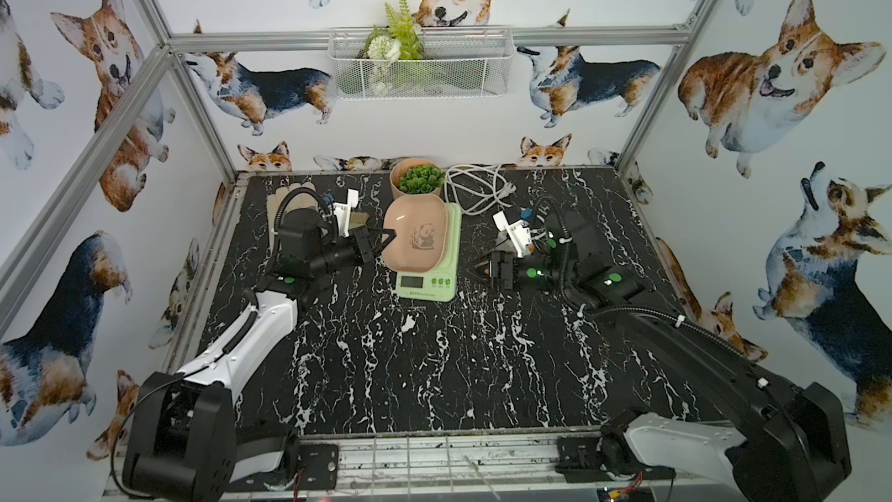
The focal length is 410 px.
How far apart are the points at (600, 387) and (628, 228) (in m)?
0.45
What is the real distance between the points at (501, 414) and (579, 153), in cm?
79.7
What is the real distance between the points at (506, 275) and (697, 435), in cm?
31.9
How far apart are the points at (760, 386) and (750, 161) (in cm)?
57.3
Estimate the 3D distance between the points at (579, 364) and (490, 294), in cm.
23.5
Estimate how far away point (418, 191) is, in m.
1.01
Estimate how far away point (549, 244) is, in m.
0.62
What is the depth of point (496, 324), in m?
0.93
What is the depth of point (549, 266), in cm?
65.9
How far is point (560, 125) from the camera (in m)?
1.17
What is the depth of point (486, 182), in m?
1.21
